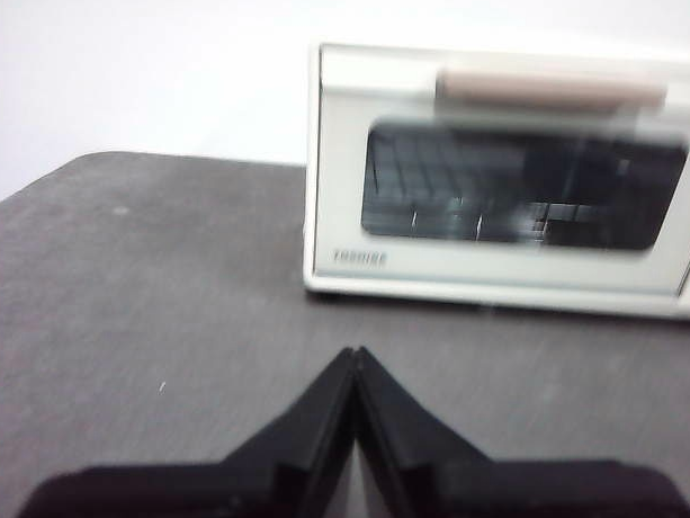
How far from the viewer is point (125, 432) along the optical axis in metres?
0.295

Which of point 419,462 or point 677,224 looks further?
point 677,224

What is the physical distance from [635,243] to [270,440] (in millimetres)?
379

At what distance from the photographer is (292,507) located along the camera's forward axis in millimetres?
63

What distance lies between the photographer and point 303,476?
0.070 metres

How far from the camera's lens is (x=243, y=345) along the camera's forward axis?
0.373 meters

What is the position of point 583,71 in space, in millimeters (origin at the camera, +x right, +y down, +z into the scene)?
(148, -116, 317)

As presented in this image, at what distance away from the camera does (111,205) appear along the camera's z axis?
1.915 feet

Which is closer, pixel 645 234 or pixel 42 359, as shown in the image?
pixel 42 359

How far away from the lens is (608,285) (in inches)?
15.73

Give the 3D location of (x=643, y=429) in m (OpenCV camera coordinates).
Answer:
(0.190, 0.109, 0.323)

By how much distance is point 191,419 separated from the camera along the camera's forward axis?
1.008 ft

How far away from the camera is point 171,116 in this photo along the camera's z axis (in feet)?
2.417

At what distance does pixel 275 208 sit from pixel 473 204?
289mm

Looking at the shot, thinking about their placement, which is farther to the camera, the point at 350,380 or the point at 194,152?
the point at 194,152

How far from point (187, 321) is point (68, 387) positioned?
0.307ft

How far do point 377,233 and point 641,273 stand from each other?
0.206m

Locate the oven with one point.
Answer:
(509, 176)
